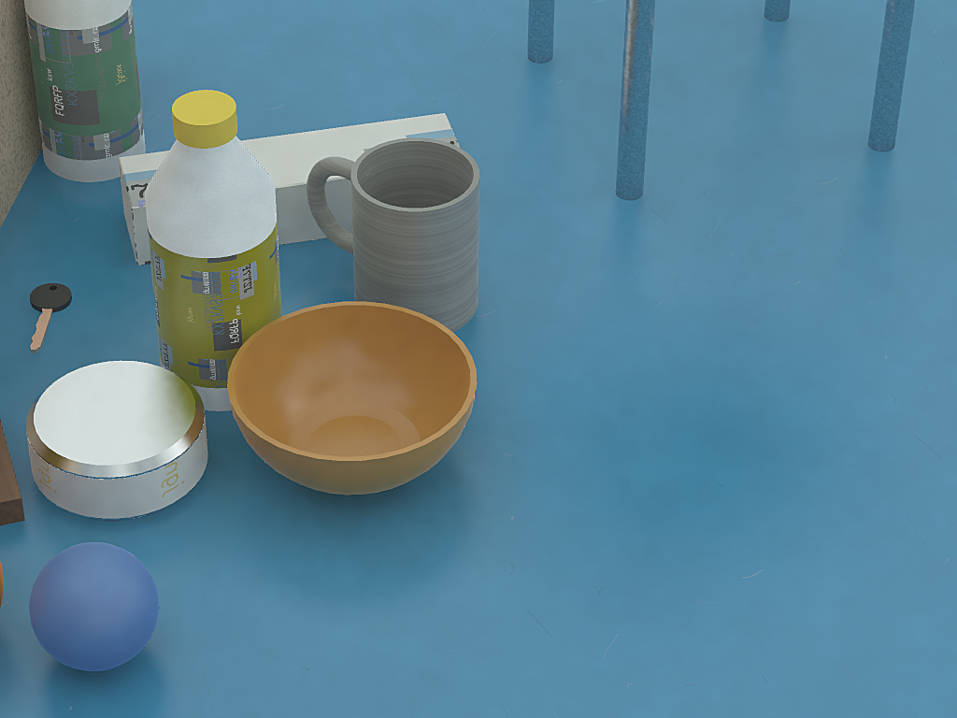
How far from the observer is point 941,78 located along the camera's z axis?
57.87 inches

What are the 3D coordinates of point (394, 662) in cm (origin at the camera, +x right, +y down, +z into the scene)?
(-3.7, 13.5, 109.5)

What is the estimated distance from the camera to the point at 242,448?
1206 millimetres

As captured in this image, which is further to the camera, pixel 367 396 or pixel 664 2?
pixel 664 2

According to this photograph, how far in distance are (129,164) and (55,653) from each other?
13.73 inches

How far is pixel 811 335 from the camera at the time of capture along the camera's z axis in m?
1.279

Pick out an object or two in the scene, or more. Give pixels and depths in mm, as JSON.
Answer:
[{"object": "bowl", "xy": [352, 394], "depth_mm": 1226}, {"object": "bottle", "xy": [210, 245], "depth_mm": 1162}]

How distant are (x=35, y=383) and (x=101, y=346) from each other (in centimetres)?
4.3

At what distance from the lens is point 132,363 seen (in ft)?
3.939

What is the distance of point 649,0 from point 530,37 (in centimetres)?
19.1

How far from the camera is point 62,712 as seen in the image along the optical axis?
3.510 feet

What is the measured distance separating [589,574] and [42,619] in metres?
0.253

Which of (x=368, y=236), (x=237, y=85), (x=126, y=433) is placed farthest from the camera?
(x=237, y=85)

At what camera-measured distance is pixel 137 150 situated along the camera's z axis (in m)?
1.387

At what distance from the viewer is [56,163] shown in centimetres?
137.8

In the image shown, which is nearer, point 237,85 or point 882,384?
point 882,384

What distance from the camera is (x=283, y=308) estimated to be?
1.292m

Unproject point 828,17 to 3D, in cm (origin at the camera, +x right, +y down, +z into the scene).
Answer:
(21.7, -21.2, 152.3)
